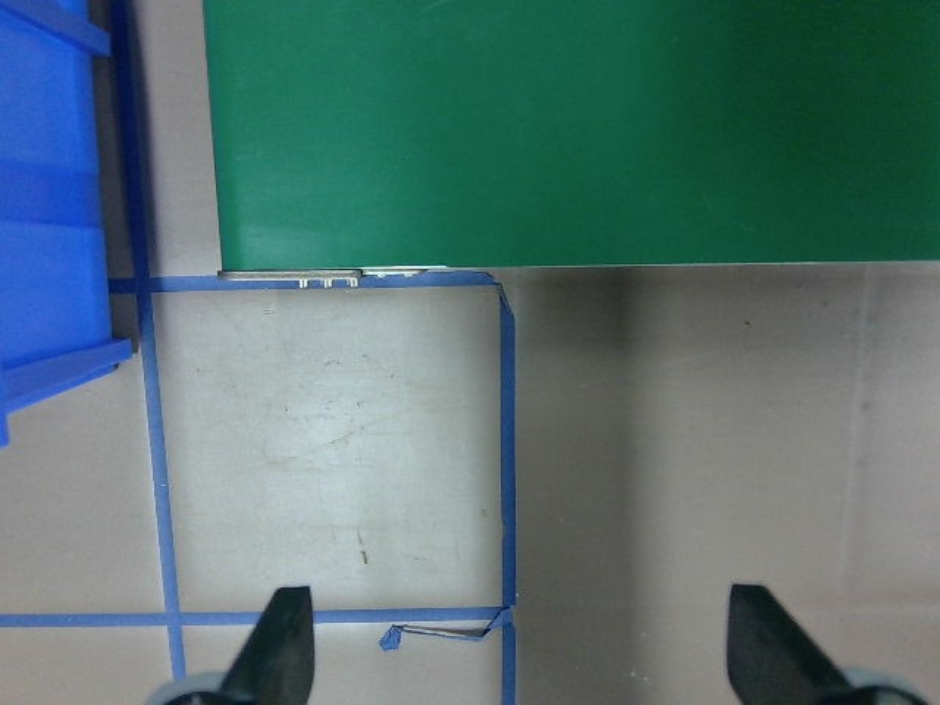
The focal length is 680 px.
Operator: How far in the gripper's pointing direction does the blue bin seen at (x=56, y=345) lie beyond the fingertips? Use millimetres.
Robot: approx. 232 mm
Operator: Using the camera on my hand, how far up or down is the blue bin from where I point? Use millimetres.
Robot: 37 mm up
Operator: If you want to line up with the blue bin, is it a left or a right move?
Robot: left
